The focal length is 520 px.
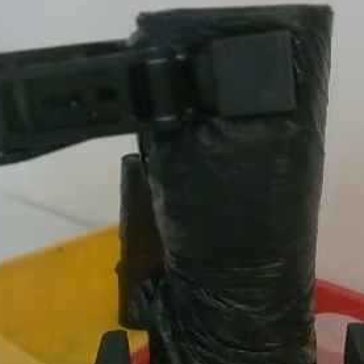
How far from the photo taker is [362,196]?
1.578ft

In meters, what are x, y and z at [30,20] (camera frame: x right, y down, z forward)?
(-0.205, -0.219, 0.738)

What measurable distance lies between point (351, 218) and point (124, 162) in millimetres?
223

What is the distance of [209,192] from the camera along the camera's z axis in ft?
0.461

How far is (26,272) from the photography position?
0.468m

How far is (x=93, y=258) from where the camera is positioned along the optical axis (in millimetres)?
520

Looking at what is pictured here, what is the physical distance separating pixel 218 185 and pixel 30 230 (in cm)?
60.2

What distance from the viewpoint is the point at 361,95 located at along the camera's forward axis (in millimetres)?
467

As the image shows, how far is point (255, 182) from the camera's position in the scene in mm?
137

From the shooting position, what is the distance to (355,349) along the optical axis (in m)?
0.154

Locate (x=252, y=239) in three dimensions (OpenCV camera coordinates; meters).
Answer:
(0.020, 0.016, 0.144)

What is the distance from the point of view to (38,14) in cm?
72.6

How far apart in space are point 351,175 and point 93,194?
0.362 meters

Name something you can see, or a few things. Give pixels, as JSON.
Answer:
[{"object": "bag", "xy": [233, 252]}]

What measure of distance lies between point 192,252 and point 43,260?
357 mm
